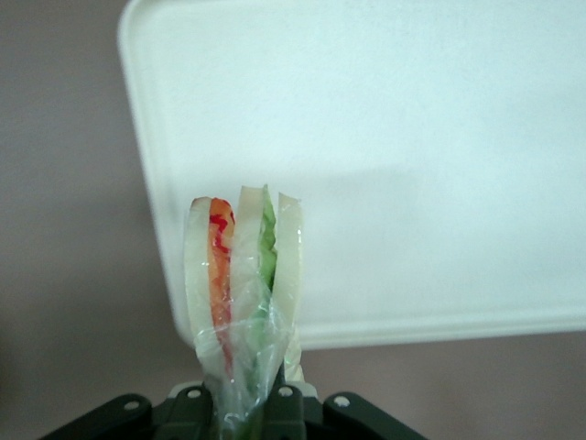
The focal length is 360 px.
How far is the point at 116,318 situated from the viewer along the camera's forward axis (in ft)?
0.984

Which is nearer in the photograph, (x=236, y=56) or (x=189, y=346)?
(x=236, y=56)

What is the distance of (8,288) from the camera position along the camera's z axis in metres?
0.296

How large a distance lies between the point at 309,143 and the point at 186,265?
0.151m

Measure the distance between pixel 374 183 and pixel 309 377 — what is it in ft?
0.578

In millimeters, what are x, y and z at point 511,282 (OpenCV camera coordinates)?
(171, 46, 279)

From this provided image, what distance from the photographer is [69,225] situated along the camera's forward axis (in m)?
0.279

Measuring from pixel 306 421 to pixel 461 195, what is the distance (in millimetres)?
214

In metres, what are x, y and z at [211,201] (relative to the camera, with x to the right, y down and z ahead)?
(-0.035, -0.010, 0.149)

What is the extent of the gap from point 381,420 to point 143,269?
240mm

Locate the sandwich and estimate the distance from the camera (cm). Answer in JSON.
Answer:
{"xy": [244, 285], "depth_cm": 12.8}

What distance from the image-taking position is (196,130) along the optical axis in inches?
10.03

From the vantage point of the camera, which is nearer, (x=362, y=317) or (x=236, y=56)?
(x=236, y=56)

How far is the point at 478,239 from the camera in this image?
0.888 feet

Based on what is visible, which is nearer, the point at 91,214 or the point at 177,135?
the point at 177,135

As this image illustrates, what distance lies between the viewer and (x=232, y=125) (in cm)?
25.3

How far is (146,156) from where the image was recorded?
10.27 inches

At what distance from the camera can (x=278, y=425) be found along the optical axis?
90 mm
